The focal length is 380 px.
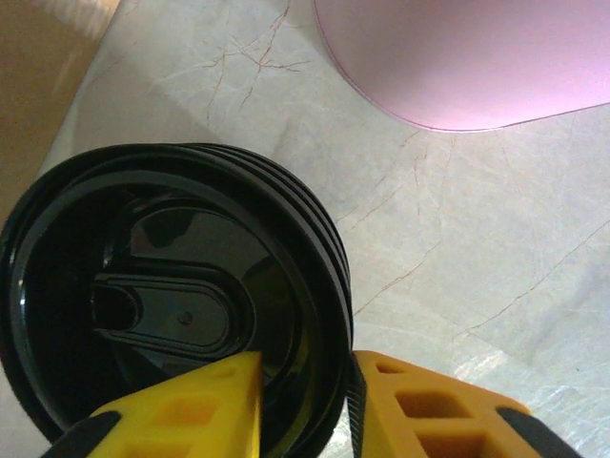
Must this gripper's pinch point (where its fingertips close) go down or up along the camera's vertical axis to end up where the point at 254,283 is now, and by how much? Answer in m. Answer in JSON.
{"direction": "up", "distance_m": 0.021}

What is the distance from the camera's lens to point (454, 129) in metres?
0.128

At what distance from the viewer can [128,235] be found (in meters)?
0.102

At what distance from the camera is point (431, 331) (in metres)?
0.144

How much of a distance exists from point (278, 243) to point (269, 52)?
8.5 cm

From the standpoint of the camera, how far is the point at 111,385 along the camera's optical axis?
10.4 cm

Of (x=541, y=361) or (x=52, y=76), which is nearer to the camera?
(x=52, y=76)

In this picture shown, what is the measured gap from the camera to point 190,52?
0.430 feet

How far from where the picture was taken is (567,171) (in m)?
0.134

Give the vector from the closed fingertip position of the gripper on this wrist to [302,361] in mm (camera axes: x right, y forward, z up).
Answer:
(-1, 4, 1)

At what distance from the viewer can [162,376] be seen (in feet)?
0.354

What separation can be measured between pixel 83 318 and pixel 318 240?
0.069 meters

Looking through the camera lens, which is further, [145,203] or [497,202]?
[497,202]

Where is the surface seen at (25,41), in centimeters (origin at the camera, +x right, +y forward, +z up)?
(-7.5, 10.1, 5.1)

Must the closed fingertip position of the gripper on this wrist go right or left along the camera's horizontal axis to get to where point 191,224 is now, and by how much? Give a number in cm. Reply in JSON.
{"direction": "left", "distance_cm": 3.1}

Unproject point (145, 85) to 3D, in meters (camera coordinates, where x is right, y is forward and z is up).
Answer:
(-0.055, 0.133, 0.052)

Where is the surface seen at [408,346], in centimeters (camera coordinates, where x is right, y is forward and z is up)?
(4.2, 14.5, -4.5)

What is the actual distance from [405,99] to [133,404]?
10.3cm

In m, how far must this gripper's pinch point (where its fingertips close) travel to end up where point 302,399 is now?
0.007

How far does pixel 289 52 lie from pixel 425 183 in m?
0.067

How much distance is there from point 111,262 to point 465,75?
3.90 inches

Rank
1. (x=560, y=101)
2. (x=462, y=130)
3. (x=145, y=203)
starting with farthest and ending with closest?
(x=462, y=130) → (x=145, y=203) → (x=560, y=101)

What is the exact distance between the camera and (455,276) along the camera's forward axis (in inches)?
5.53

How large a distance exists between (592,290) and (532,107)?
3.76 inches

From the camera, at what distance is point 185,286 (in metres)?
0.101

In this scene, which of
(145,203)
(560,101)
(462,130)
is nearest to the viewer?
(560,101)
